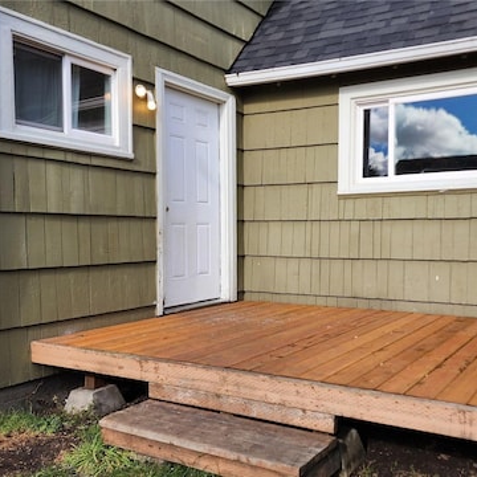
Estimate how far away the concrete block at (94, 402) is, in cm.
296.7
